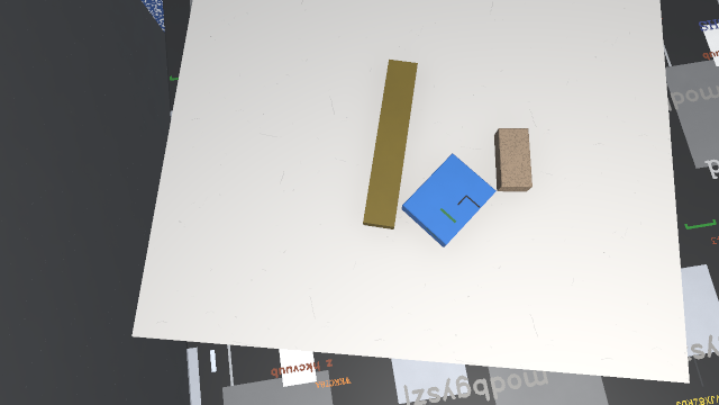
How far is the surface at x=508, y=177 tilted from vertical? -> Approx. 89 deg
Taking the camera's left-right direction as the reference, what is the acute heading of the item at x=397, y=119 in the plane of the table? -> Approx. 81 deg
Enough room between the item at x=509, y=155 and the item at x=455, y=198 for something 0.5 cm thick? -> Yes
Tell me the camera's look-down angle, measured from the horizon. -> Approx. 76 deg
